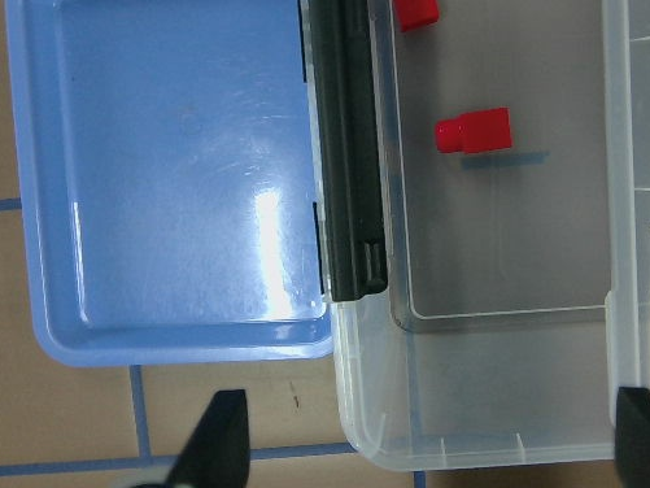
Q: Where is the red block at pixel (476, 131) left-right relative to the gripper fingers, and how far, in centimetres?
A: 5.5 cm right, more or less.
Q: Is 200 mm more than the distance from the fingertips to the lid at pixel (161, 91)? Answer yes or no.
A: no
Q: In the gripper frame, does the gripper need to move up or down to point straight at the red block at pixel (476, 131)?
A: Move the gripper up.
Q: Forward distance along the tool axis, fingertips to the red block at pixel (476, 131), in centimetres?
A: Looks like 31.1 cm.
